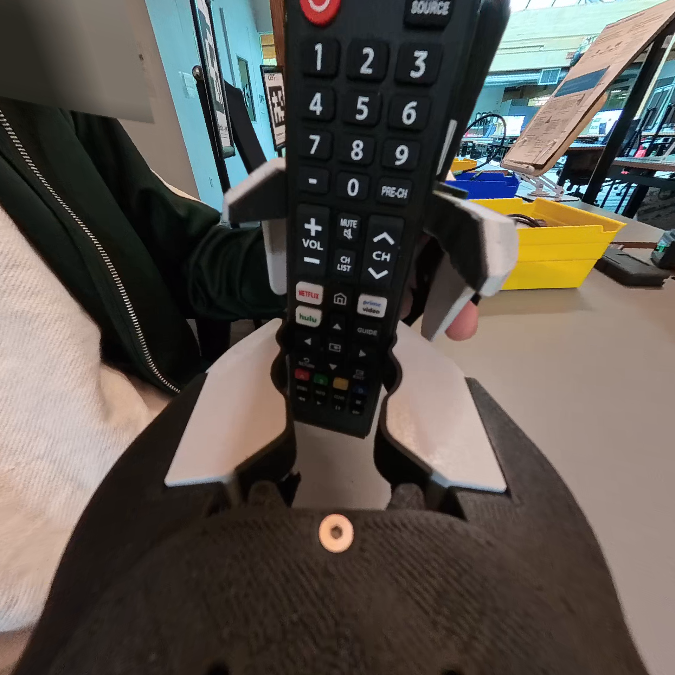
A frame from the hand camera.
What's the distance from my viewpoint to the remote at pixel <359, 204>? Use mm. Close to 86 mm.
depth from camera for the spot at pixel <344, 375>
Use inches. It's roughly 4.8 in from the lens.
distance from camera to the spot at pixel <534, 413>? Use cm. Around 26.6 cm.
